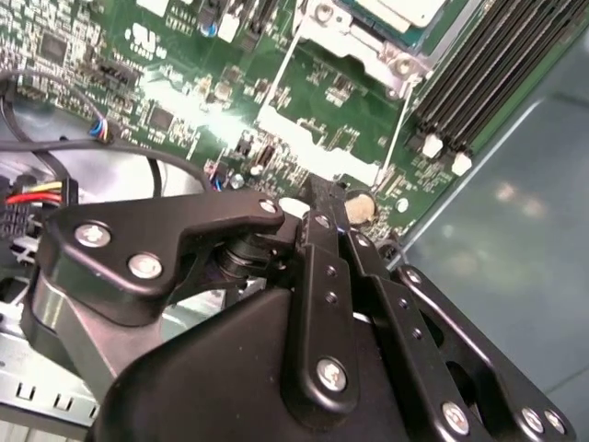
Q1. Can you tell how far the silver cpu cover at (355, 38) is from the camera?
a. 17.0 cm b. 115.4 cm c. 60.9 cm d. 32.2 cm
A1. a. 17.0 cm

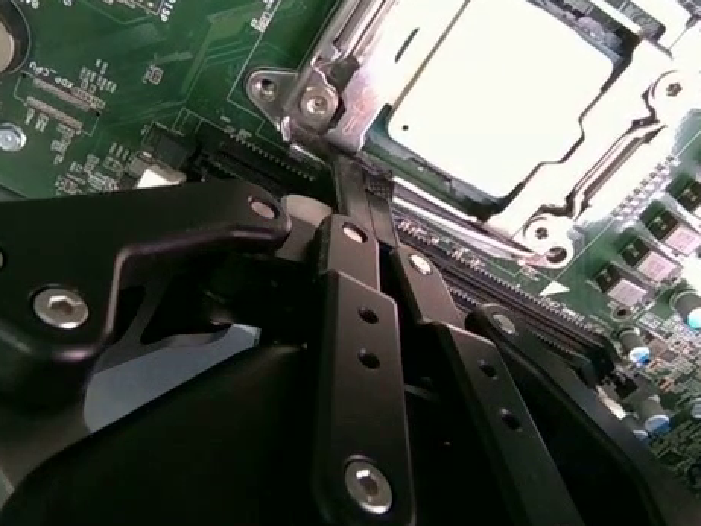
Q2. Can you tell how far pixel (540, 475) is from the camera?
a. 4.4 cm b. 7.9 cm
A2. b. 7.9 cm

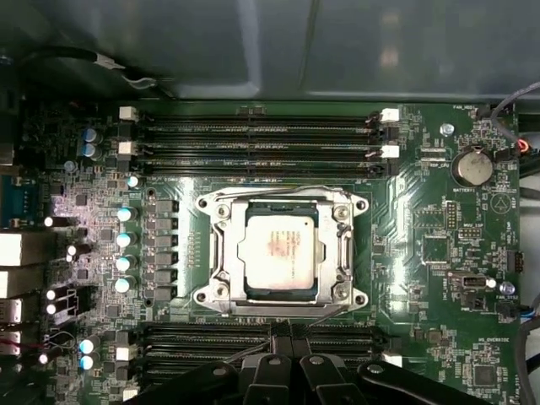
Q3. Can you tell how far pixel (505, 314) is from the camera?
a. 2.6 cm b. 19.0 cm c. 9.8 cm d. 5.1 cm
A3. b. 19.0 cm

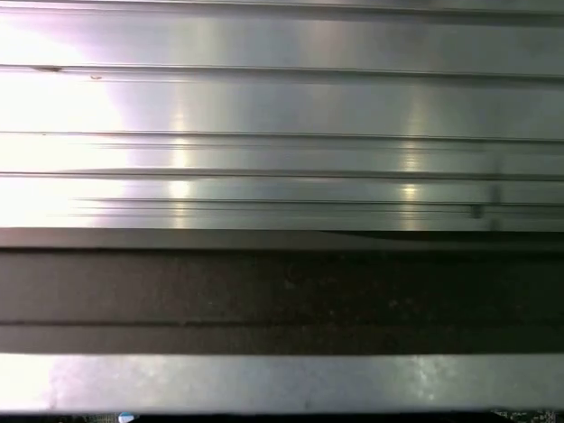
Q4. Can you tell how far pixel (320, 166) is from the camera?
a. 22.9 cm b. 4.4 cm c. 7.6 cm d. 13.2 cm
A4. a. 22.9 cm

